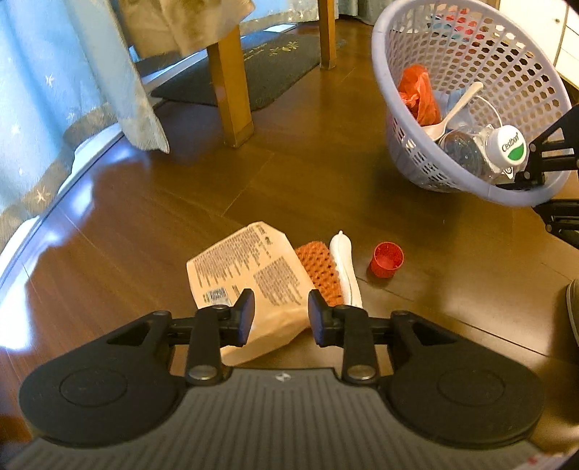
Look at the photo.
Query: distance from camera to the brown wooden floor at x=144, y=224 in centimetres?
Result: Around 37.0 centimetres.
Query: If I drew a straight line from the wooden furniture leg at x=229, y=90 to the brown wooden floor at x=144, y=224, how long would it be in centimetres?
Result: My estimate is 23.8 centimetres.
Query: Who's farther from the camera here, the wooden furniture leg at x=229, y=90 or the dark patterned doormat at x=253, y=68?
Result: That's the dark patterned doormat.
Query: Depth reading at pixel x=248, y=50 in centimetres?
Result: The depth is 75.7 centimetres.
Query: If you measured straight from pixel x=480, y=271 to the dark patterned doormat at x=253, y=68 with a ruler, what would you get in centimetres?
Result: Close to 70.7 centimetres.
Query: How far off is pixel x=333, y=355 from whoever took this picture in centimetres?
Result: Roughly 25.0 centimetres.
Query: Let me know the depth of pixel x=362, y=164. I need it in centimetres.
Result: It's about 40.5 centimetres away.
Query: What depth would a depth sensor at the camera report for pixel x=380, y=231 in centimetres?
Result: Maybe 33.2 centimetres.
